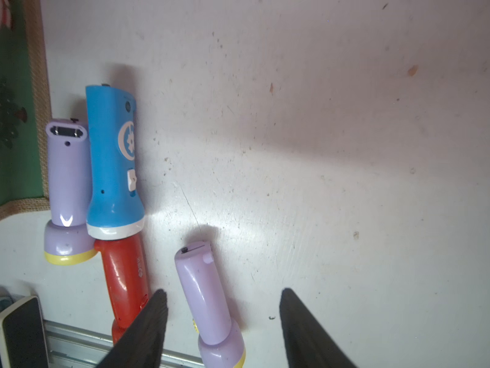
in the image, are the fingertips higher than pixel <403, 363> Yes.
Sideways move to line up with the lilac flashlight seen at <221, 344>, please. Left by 3 millimetres.
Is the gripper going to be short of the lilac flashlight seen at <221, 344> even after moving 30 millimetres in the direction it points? Yes.
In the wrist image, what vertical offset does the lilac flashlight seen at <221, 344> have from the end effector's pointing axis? Down by 128 millimetres.
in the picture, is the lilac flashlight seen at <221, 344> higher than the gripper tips No.
